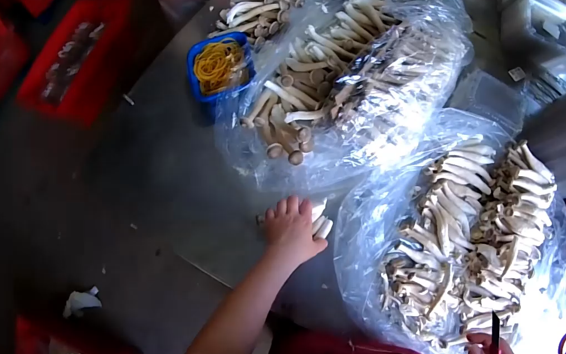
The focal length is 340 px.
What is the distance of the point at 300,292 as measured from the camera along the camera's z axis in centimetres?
59.3

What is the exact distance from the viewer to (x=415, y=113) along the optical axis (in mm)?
560

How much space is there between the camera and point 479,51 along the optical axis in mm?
730

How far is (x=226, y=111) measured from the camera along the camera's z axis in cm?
61.9

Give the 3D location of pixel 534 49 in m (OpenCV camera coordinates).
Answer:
(0.553, -0.334, 0.608)

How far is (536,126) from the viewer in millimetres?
564

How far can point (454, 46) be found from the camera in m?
0.566

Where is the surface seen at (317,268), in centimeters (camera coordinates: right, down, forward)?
(5.9, 16.3, 59.6)

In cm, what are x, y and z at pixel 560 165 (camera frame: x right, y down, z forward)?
(56.7, -4.8, 54.3)

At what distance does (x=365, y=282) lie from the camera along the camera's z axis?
54.6cm

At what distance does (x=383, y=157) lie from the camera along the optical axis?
59.6cm

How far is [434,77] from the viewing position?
0.543 meters
